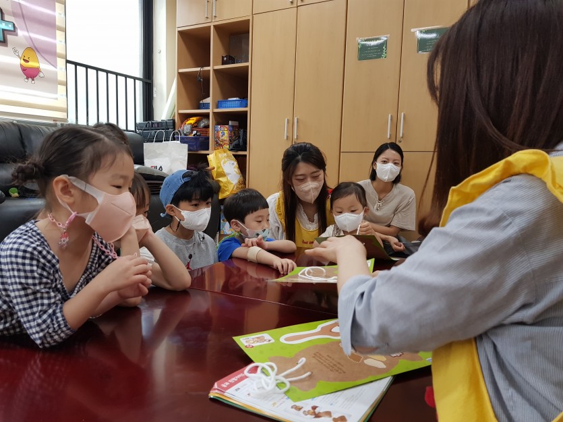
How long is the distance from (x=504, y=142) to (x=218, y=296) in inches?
27.0

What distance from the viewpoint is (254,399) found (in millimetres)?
508

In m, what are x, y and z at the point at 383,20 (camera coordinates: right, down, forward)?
(0.74, -1.37, 2.90)

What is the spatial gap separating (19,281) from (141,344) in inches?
9.5

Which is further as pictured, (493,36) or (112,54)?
(112,54)

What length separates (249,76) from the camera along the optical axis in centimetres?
349

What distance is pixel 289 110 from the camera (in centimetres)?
336

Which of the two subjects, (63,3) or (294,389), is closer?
(294,389)

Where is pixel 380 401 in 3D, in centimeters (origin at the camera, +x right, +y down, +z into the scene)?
(13, 25, 52)

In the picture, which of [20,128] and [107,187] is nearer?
[107,187]

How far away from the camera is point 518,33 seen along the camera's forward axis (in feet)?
1.64

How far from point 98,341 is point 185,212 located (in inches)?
34.2

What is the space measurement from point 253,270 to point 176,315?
454 millimetres

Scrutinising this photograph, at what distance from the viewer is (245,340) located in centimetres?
67

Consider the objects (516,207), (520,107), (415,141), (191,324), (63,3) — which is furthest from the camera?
(63,3)

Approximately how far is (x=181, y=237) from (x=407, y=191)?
1.58 m

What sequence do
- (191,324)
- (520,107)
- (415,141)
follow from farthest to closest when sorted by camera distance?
(415,141) → (191,324) → (520,107)

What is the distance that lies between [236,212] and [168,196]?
10.9 inches

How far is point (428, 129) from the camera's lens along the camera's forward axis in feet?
9.26

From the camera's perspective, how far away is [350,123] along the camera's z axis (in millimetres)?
3086

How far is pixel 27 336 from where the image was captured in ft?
2.35

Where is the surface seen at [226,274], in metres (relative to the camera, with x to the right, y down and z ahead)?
(-0.16, 0.19, 1.18)

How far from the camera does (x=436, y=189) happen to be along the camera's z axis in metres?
0.62
